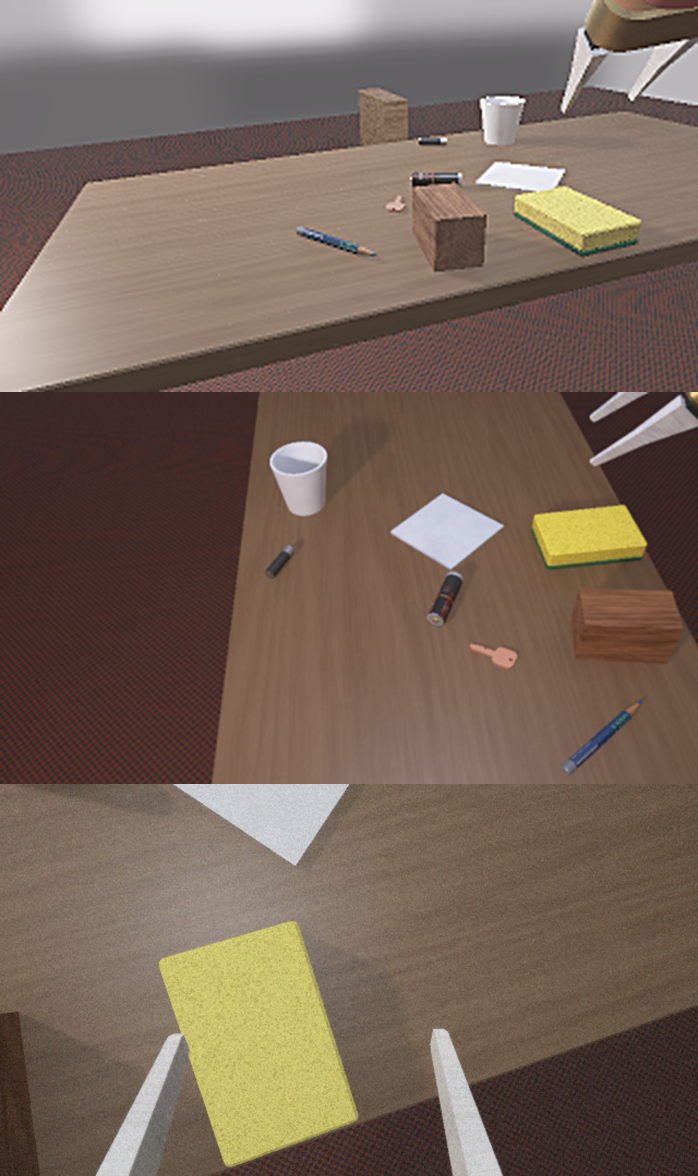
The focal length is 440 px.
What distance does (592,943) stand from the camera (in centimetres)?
28.8

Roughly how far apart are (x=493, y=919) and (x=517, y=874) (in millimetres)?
34

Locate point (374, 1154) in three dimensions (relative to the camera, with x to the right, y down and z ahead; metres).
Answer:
(0.068, 0.462, 1.150)

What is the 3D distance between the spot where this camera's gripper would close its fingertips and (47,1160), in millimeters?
210

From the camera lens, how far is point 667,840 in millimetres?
296

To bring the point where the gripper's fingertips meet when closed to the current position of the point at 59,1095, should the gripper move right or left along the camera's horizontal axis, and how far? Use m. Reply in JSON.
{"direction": "left", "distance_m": 0.148}

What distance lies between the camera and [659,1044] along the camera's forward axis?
1.276 metres

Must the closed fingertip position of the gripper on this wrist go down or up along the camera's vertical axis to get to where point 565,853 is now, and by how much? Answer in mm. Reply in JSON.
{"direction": "up", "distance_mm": 100}

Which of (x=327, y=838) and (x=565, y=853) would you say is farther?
(x=565, y=853)

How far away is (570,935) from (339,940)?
15.3cm

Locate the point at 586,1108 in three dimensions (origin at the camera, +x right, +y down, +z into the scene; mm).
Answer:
(676, 368, 1241)

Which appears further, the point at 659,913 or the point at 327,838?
the point at 659,913

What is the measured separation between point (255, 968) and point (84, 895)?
107 mm

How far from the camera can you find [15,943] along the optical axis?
23.6 centimetres

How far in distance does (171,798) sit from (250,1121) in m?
0.186

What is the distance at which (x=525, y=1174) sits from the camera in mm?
1214

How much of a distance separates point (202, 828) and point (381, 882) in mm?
109

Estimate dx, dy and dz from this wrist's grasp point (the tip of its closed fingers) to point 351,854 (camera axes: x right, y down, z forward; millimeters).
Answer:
(13, -93, 142)

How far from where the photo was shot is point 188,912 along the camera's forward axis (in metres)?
0.250

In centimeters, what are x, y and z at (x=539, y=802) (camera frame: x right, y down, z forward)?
(12.4, -11.6, 28.2)

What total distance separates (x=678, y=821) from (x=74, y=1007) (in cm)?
40.1

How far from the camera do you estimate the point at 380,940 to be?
0.875 feet

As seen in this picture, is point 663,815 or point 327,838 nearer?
point 327,838

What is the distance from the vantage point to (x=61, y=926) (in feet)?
0.787

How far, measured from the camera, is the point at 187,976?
224 millimetres
